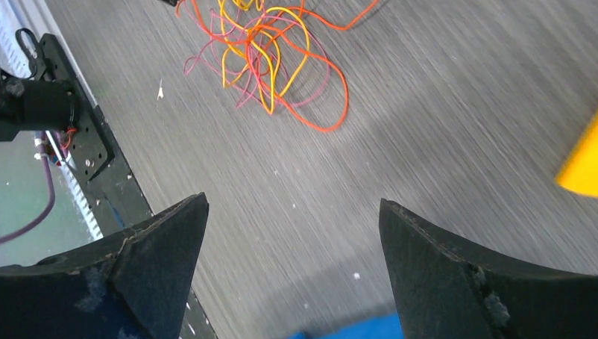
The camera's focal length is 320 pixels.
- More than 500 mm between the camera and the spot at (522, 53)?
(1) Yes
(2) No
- 2
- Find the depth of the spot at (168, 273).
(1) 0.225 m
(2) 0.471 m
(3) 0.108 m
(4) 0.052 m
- 3
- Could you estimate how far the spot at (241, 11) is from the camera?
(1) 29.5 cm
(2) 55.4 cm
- 1
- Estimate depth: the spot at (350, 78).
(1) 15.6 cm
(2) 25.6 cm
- 2
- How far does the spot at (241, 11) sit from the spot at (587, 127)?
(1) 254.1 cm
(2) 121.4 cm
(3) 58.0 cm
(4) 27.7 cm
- 4
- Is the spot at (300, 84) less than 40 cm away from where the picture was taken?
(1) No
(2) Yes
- 2
